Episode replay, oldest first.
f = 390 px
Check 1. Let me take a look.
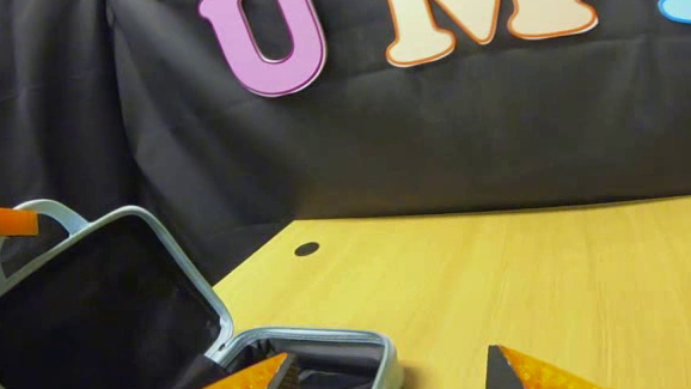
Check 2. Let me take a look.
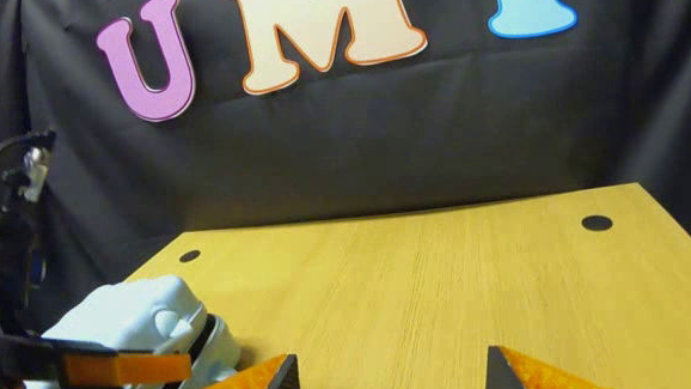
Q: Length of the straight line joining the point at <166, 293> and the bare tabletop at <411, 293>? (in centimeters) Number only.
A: 34.6
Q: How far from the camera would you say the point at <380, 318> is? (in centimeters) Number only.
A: 51.0
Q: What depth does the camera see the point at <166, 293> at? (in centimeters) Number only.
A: 37.4
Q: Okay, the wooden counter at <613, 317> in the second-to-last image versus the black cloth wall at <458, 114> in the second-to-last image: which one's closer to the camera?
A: wooden counter
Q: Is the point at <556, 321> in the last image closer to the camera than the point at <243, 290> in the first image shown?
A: Yes
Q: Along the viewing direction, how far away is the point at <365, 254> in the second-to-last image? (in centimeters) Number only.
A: 68.4
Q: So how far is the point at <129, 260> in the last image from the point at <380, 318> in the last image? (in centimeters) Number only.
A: 81.7
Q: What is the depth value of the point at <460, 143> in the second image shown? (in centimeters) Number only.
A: 71.5
